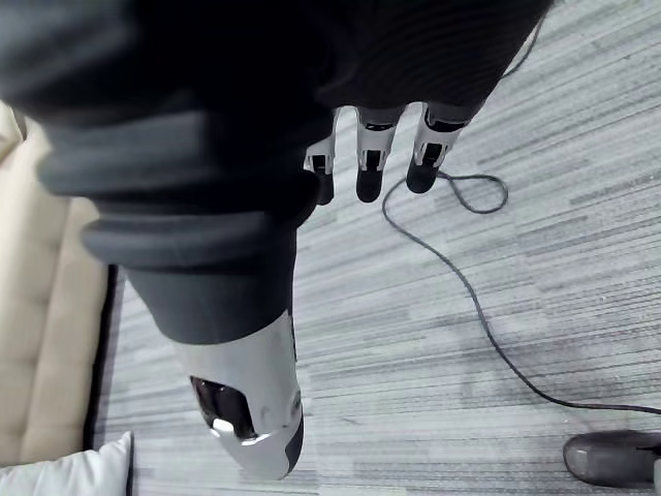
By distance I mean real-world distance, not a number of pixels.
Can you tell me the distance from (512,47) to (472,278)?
597mm

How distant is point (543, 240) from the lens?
565 mm

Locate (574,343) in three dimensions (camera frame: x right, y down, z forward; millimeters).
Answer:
(410, 136, 504)

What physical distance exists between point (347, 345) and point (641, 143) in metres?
0.654

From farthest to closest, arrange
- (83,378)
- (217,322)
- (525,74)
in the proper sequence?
(83,378) → (525,74) → (217,322)

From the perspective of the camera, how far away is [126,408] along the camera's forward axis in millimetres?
1037

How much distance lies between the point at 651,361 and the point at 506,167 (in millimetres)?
400

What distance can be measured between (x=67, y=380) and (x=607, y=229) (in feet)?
5.020

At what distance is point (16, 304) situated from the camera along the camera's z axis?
100.3 centimetres

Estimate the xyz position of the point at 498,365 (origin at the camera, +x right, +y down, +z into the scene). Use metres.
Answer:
(0.307, 0.184, 0.544)

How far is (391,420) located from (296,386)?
601 millimetres

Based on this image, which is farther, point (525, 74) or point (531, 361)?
point (525, 74)

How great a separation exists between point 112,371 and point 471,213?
130.3cm

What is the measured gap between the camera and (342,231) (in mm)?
801

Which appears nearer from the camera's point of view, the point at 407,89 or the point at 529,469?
the point at 407,89

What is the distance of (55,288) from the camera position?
3.688 feet

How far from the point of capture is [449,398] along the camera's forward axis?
1.857 feet

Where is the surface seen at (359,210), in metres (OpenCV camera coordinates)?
(0.097, -0.127, 0.796)

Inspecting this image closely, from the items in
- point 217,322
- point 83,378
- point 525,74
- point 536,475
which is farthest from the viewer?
point 83,378

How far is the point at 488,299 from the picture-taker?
58.3cm

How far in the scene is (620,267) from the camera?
50.1 cm

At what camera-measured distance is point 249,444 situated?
0.262ft

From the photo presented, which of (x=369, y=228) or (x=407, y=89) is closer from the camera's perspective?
(x=407, y=89)
